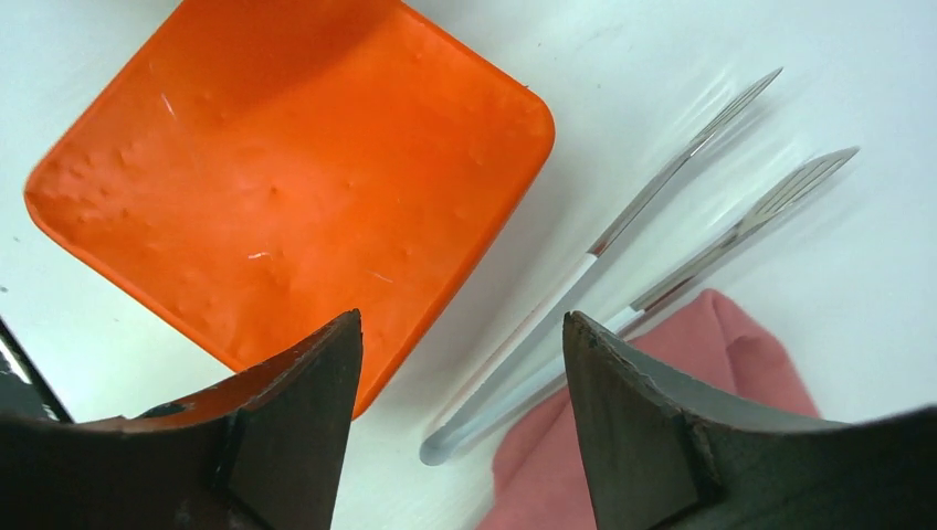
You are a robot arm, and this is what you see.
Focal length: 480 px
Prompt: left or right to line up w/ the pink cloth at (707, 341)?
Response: right

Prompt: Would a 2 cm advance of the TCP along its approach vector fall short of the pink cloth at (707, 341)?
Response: yes

